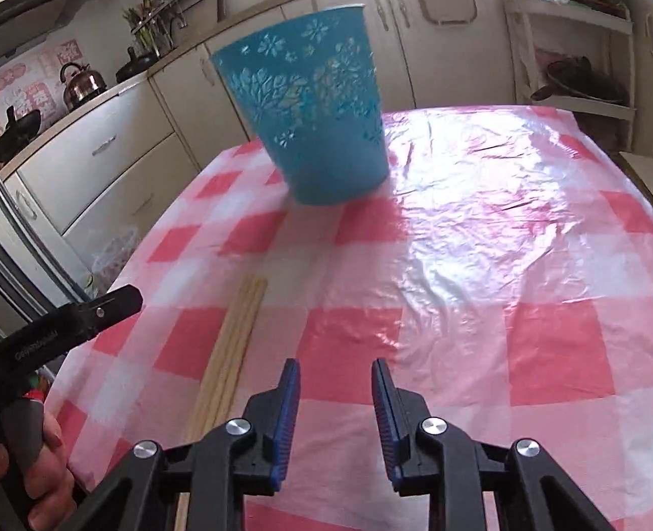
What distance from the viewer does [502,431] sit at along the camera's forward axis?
9.8cm

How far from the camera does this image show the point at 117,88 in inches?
38.39

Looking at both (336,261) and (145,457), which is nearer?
(145,457)

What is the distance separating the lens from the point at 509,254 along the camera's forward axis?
0.545 ft

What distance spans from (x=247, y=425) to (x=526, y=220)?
0.207m

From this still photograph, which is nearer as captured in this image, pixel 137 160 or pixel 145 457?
pixel 145 457

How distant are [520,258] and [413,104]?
3.366 ft

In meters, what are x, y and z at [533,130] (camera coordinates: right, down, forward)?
(0.228, -0.157, 0.267)

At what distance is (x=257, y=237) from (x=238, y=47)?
0.160 meters

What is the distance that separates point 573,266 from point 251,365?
0.658ft

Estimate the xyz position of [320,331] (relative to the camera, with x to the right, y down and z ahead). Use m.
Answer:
(-0.004, 0.037, 0.172)

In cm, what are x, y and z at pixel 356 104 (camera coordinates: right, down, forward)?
(2.2, -12.3, 21.4)

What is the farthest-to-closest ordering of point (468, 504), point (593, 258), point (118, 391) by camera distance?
point (118, 391)
point (593, 258)
point (468, 504)

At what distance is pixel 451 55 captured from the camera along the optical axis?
796 mm

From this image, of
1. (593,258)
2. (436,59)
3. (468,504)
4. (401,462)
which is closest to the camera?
(468,504)

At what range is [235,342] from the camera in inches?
7.26

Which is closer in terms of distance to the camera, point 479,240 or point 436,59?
point 479,240

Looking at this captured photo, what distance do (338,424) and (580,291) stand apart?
0.147 meters

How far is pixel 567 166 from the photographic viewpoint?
0.210 meters

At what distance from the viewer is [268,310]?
7.74 inches

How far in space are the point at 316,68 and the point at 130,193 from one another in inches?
50.50

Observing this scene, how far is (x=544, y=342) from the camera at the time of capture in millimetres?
118

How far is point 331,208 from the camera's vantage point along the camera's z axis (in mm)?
264
